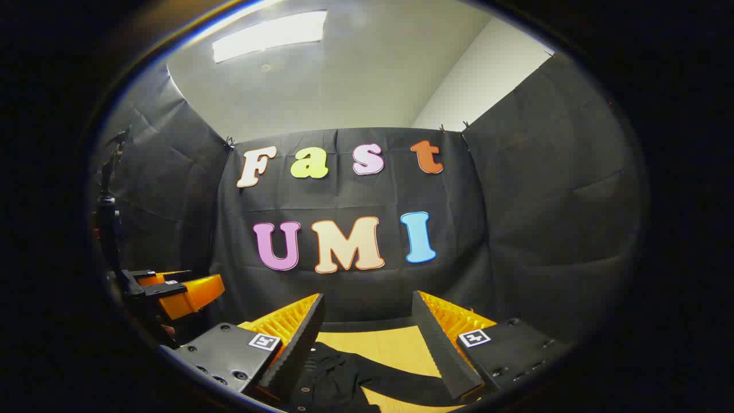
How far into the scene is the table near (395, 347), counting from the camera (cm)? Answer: It's 57.6 cm away.
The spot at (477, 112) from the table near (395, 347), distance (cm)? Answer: About 189.5 cm, straight-line.
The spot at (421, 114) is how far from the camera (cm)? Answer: About 215.1 cm.
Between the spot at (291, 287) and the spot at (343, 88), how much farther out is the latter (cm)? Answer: 70.7 cm, approximately.
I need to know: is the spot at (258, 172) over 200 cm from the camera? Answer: No
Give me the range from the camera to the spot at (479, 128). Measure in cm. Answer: It's roughly 99.6 cm from the lens.
